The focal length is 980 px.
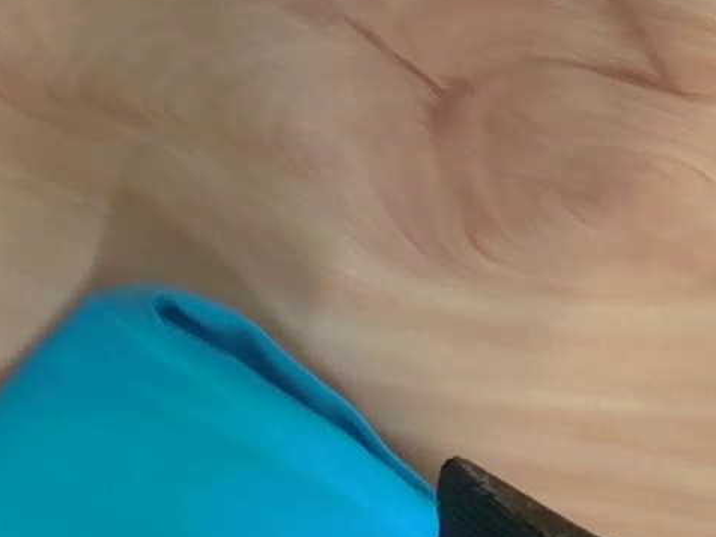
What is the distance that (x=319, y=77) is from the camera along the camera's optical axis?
159 mm

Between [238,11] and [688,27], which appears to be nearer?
[238,11]

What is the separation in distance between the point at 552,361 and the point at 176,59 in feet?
0.323

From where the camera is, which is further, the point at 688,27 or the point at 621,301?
the point at 621,301

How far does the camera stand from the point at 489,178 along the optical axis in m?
0.179

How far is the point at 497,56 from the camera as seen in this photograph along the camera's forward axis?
17.0 centimetres

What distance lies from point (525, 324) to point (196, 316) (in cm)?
6.6

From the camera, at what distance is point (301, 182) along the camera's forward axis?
6.53 inches

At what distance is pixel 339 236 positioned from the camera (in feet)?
0.567

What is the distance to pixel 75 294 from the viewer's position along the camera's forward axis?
0.520ft

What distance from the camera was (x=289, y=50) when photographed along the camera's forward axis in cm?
15.6

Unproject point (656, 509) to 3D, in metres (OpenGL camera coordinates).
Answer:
(0.066, -0.055, -0.233)

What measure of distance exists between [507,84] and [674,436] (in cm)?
9.6

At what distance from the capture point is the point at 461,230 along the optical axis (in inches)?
7.15

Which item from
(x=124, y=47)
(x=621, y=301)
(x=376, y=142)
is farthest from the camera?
(x=621, y=301)

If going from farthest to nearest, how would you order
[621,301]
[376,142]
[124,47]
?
[621,301] → [376,142] → [124,47]

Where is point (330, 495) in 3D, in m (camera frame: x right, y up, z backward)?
(-0.006, -0.045, -0.195)

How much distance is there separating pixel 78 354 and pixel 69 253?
0.061 feet

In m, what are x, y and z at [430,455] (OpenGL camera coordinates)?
(0.014, -0.038, -0.202)

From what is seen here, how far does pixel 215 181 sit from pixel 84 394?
0.044m

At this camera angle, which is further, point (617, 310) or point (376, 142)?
point (617, 310)

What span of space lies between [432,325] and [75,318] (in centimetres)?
6.7

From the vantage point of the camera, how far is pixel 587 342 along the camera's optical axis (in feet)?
0.669
